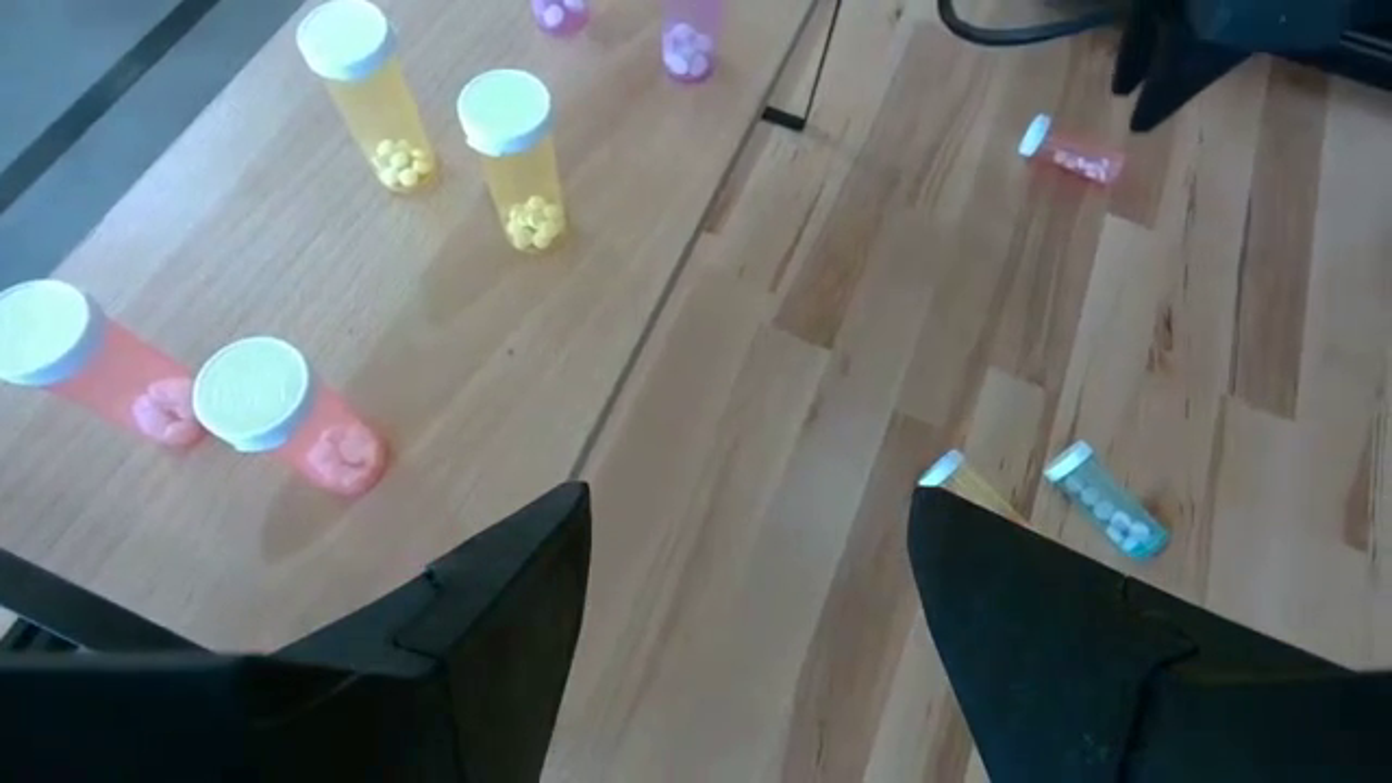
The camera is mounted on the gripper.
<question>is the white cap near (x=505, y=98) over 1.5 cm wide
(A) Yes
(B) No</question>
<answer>(A)</answer>
